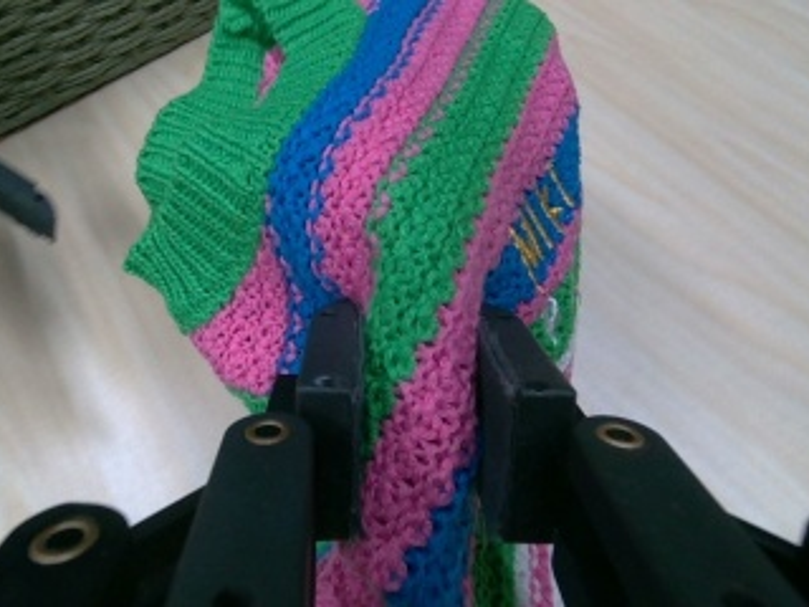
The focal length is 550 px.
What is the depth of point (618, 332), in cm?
22.4
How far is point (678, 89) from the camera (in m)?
0.274
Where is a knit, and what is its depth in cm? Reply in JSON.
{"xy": [357, 170], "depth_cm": 9.8}
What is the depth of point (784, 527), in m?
0.188
